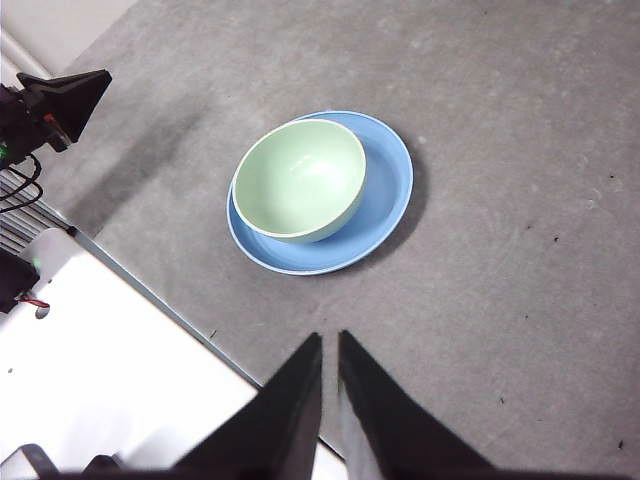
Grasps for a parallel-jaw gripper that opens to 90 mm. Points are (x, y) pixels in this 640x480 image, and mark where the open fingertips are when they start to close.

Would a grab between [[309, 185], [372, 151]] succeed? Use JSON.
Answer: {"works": true}

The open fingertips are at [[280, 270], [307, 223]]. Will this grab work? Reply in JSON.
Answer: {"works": true}

